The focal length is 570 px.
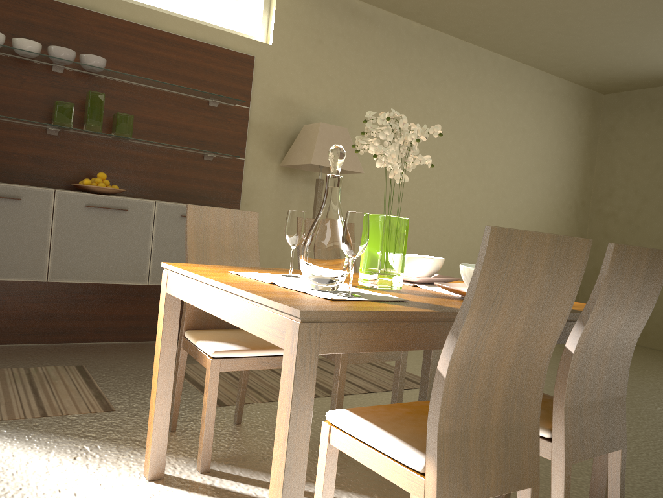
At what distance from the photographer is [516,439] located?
1.41 m

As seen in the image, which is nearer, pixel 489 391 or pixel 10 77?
pixel 489 391

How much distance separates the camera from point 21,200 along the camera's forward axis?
3.38m

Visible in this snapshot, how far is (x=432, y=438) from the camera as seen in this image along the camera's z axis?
50.2 inches

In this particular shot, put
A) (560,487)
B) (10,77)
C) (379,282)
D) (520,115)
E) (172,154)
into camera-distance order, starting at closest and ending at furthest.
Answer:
(560,487) < (379,282) < (10,77) < (172,154) < (520,115)

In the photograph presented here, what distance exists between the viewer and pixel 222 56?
437 cm

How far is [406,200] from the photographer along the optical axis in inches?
219

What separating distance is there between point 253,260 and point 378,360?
742mm

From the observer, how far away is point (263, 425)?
2772mm

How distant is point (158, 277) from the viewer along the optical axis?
3904 mm

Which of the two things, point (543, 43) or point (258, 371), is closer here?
point (258, 371)

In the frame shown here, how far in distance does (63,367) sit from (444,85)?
13.9 feet

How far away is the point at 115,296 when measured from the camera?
4.09 metres

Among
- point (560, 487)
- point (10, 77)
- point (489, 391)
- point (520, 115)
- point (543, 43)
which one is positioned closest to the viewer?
point (489, 391)

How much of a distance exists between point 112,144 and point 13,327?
1.38 m

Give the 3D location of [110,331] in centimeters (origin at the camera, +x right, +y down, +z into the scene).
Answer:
(-158, 59, 409)

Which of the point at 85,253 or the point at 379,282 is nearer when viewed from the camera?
the point at 379,282

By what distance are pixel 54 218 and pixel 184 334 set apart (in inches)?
62.1

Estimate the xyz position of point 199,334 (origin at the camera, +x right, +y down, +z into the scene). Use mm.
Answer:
(-552, 359, 2405)

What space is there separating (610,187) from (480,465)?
660 centimetres

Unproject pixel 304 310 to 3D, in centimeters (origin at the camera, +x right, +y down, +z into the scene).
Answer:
(-6, 14, 127)

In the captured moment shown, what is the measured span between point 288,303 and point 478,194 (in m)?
5.07

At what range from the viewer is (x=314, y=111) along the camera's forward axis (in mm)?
4906
